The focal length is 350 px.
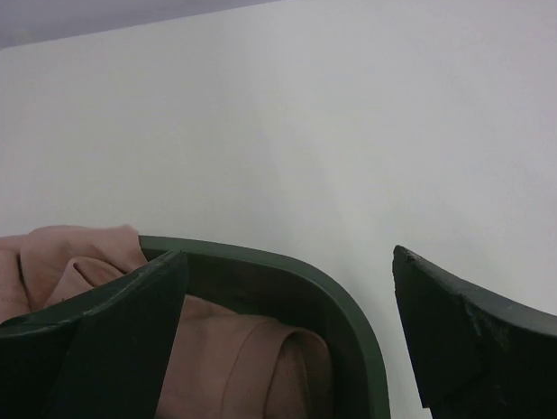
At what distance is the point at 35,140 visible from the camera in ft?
1.11

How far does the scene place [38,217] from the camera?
0.29 meters

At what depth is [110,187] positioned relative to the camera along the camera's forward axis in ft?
0.98

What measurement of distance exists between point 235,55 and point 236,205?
7.89 inches

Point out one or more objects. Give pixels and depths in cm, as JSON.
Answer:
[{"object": "salmon-pink t-shirt", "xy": [78, 255], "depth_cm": 19.0}]

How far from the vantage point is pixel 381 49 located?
1.230 feet

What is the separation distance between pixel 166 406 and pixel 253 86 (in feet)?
0.95

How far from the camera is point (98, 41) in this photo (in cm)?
42.7

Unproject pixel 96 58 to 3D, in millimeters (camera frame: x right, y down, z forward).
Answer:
(-209, -174, 407)

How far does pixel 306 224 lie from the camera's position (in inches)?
10.36

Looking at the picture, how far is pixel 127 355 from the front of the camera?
0.10 m

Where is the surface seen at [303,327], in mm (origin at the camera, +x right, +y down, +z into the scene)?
(14, 66, 196)

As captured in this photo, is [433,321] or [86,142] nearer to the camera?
[433,321]

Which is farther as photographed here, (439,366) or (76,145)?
(76,145)

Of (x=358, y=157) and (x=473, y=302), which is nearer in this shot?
(x=473, y=302)

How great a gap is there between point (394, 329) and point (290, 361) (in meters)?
0.07

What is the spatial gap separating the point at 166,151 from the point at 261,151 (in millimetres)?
86

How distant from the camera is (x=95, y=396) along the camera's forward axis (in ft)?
0.27
